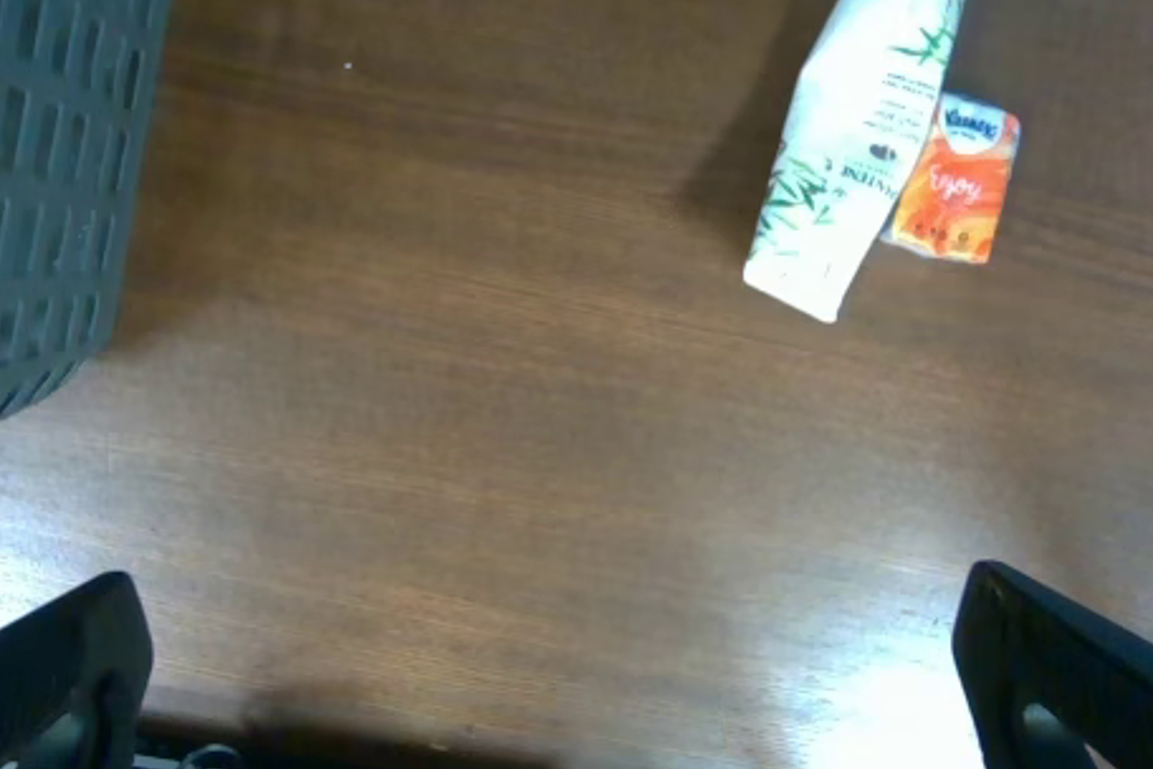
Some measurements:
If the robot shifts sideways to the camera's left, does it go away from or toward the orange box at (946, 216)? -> away from
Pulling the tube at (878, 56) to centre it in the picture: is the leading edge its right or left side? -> left
